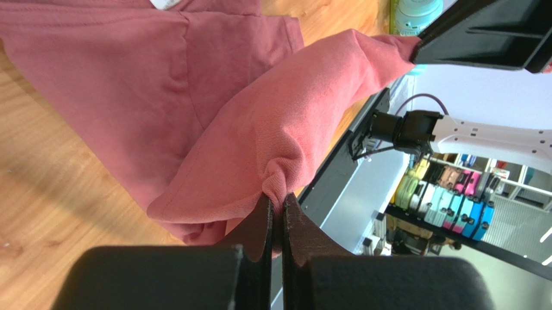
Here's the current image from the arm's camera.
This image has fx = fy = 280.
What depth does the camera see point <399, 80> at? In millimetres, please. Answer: roughly 725 millimetres
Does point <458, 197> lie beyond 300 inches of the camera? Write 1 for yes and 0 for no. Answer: 0
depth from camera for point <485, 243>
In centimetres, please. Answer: roughly 368.6 centimetres
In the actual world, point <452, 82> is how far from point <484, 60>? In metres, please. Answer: roughly 0.650 metres
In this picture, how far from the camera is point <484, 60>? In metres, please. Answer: roughly 0.200 metres
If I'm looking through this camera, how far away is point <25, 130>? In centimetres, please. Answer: roughly 17.5 centimetres
